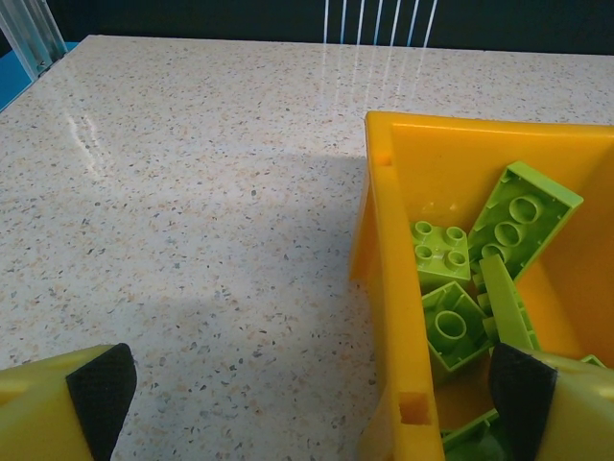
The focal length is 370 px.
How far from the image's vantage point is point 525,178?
15.9cm

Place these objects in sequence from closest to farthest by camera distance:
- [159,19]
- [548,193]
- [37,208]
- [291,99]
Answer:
1. [548,193]
2. [37,208]
3. [291,99]
4. [159,19]

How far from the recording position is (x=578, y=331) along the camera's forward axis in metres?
0.176

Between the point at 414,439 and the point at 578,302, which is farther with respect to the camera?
the point at 578,302

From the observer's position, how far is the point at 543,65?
0.381m

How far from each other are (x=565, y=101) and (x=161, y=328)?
0.379m

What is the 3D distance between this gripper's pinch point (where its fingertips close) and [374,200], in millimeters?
63

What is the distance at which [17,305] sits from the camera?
0.187 m

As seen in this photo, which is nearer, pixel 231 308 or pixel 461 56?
pixel 231 308

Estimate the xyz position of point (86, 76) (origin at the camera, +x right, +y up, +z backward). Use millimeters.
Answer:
(-209, 145, -350)

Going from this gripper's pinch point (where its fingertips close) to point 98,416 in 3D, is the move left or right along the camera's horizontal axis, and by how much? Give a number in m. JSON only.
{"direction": "left", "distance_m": 0.046}

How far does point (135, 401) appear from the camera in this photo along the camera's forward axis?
157 millimetres

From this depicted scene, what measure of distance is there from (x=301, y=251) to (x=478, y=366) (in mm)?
105

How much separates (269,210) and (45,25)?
14.35 inches

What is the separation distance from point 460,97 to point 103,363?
347mm

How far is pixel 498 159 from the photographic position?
0.167 metres

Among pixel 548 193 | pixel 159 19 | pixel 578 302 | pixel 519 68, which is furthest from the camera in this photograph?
pixel 159 19

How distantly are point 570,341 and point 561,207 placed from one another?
0.233 feet

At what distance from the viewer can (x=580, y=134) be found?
15.9 centimetres

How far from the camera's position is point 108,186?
0.248 meters

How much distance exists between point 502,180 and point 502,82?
0.243 meters

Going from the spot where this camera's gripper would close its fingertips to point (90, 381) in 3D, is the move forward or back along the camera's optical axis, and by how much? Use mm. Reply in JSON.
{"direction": "back", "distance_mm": 17}

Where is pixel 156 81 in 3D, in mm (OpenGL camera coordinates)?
(-140, 139, -346)

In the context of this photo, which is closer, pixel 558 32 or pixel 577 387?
pixel 577 387

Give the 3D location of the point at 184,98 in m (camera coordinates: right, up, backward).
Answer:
(-0.107, 0.115, -0.325)

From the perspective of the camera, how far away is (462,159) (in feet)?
0.549

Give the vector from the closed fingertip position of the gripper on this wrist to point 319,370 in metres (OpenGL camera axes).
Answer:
(0.005, -0.029, -0.075)
